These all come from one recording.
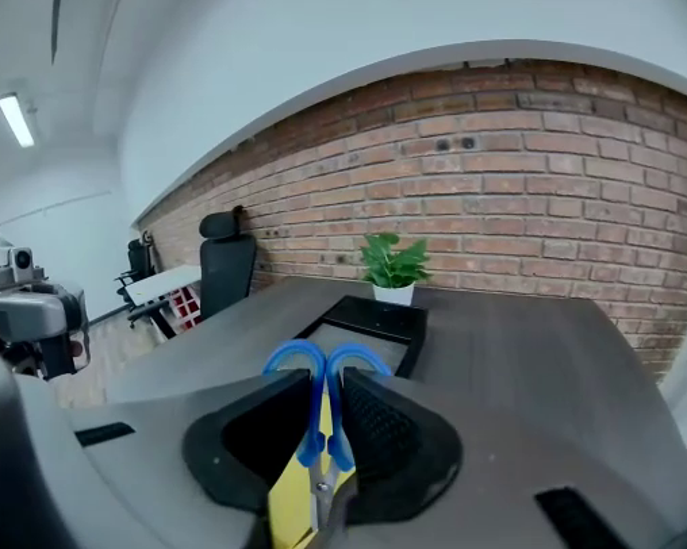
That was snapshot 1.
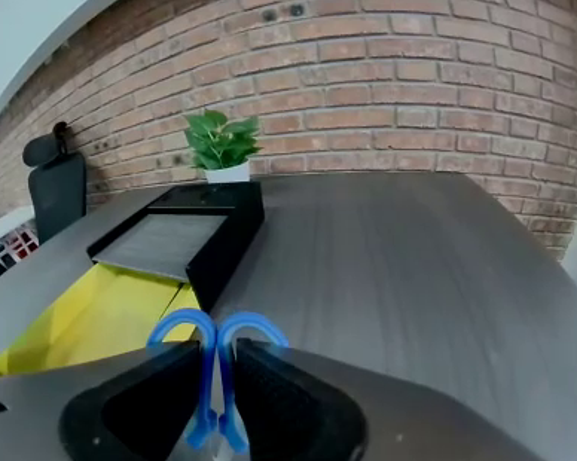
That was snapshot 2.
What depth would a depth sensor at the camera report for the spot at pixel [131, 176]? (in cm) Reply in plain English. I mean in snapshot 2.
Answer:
About 70.6 cm.
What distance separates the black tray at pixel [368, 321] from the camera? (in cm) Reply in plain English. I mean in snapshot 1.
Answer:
Looks like 39.0 cm.
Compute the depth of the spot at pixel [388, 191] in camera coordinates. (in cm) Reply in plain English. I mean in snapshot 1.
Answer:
Somewhere near 59.6 cm.
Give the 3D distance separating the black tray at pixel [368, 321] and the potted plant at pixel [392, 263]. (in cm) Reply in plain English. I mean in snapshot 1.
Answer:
About 14.3 cm, straight-line.
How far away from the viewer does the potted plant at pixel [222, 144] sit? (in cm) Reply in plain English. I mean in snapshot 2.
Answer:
I'd estimate 41.0 cm.
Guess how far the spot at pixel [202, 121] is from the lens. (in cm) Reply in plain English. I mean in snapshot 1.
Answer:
The spot at pixel [202, 121] sits about 69.1 cm away.
